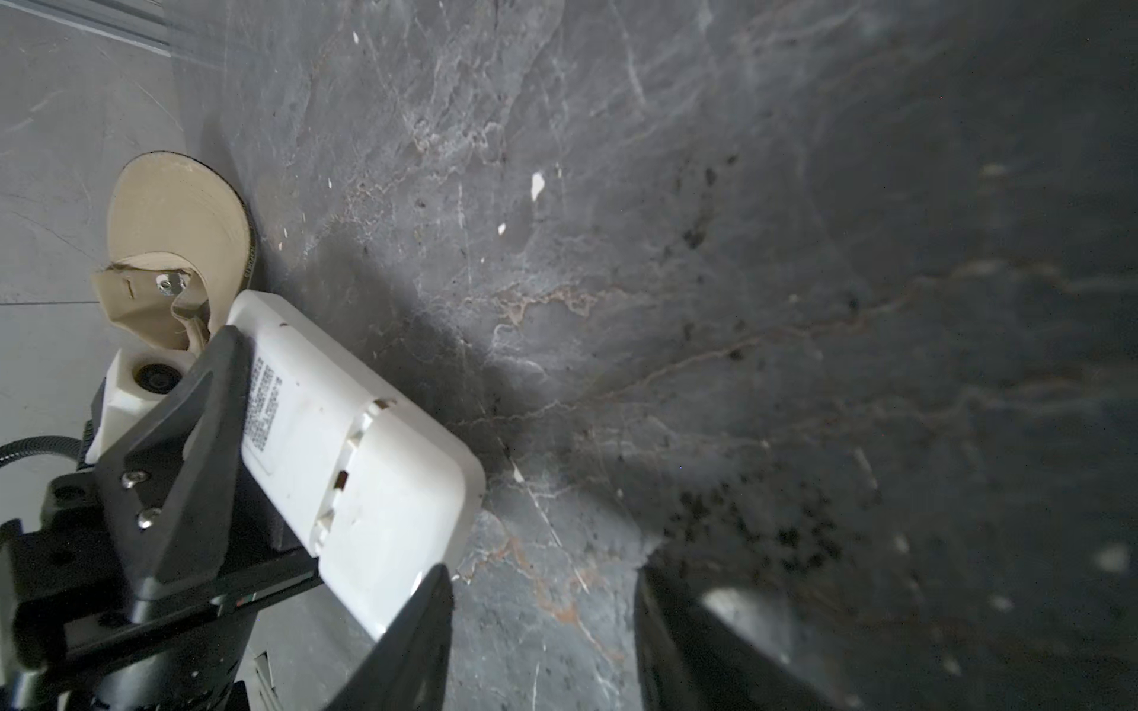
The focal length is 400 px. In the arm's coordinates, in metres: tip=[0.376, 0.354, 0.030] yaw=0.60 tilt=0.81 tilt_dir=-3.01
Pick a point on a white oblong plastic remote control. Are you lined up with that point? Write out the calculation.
White oblong plastic remote control: pixel (369, 468)
Spot straight below the gripper: (585, 549)
Offset right in the image ≈ -0.049 m
Offset up in the image ≈ 0.019 m
Image right, in the arm's axes = (cos(yaw), sin(yaw)) = (cos(0.60), sin(0.60)) = (0.825, 0.565)
Image up, in the arm's axes = (-sin(yaw), cos(yaw)) = (-0.565, 0.825)
Move = offset right · image right + offset up · image up = -0.049 · (0.825, 0.565) + 0.019 · (-0.565, 0.825) = (-0.051, -0.012) m
Target = tip + move = (0.376, 0.354) + (-0.051, -0.012) = (0.325, 0.342) m
Length of the move = √((-0.051)² + (-0.012)²) = 0.052 m
Lined up (within 0.02 m)? 0.052 ≥ 0.02, so no
